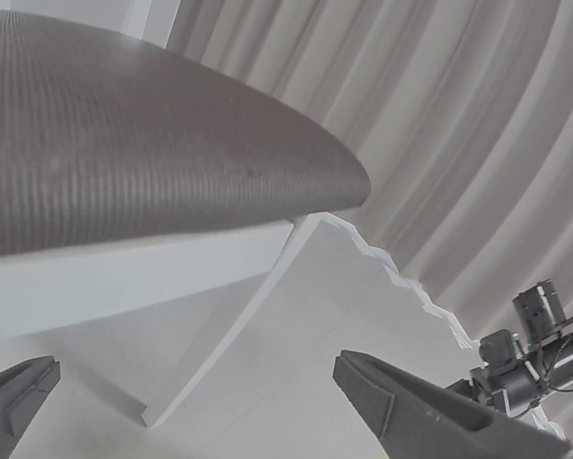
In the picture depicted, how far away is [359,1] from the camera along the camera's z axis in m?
1.21

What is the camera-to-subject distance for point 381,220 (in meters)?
1.31

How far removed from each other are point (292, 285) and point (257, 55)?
118.4 centimetres

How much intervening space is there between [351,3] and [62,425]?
5.650ft

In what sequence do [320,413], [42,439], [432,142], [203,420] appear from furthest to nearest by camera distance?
1. [432,142]
2. [320,413]
3. [203,420]
4. [42,439]

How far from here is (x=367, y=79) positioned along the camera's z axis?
4.140 feet

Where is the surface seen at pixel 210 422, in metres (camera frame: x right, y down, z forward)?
(-0.110, 0.335, 0.462)

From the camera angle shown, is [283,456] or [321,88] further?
[321,88]

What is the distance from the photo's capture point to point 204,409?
475mm

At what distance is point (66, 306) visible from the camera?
101 mm

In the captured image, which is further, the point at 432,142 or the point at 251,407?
the point at 432,142

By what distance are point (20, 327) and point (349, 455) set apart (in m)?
0.68

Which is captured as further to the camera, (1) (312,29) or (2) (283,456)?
(1) (312,29)

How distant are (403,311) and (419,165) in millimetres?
562

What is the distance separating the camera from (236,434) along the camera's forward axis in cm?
47.0

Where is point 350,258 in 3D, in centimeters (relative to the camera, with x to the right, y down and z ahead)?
(27.4, 12.2, 133.5)

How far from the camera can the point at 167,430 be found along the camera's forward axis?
407mm

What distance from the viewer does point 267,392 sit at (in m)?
0.58

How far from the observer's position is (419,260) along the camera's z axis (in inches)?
48.70

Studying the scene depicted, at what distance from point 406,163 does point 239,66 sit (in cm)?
101.0

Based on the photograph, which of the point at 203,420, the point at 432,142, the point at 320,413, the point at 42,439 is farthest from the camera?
the point at 432,142

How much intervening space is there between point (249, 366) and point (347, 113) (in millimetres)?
1127

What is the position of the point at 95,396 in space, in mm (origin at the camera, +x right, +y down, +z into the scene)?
(-278, 273, 373)
